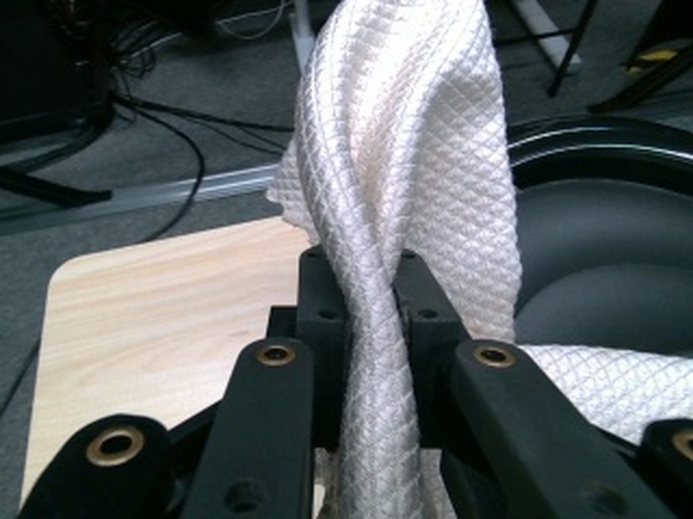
> Depth to the cloth at (410, 163), please. [cm]
10.4
> I want to know how far the point at (208, 329) is from the camera. [cm]
34.8
> Farther one, the point at (92, 230) or the point at (284, 392)?
point at (92, 230)
> In this image, is the point at (7, 303) over 80cm away from the camera? True or false?
true
> Farther one, the point at (29, 182) or the point at (304, 431)?
point at (29, 182)
> Find the depth of the point at (544, 96). [cm]
133.3
